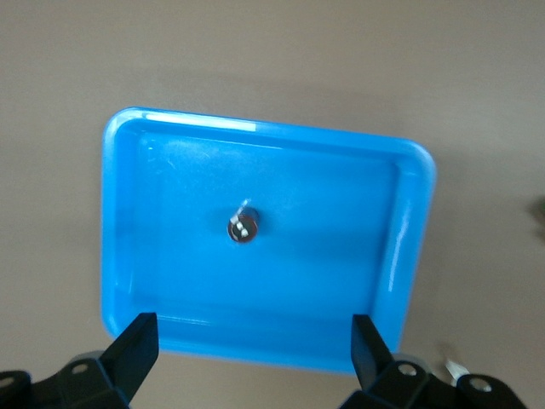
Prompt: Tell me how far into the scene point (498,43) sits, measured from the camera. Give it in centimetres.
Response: 32.6

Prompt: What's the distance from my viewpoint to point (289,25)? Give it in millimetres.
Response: 327

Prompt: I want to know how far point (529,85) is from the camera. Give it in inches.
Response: 13.2

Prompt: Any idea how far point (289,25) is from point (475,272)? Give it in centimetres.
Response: 34.0

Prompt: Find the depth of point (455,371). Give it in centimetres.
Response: 38.6

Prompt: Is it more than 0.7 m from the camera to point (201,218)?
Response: No.

